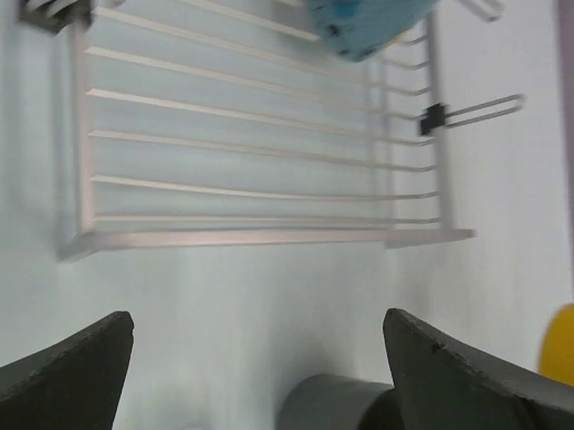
What lateral offset separates the dish rack located at (x=228, y=133) from the gripper's fingertips? (in cm)

left by 2.4

What's the approach distance from the fingertips to the dish rack located at (x=228, y=133)? (in cm) Digits only.

21.4

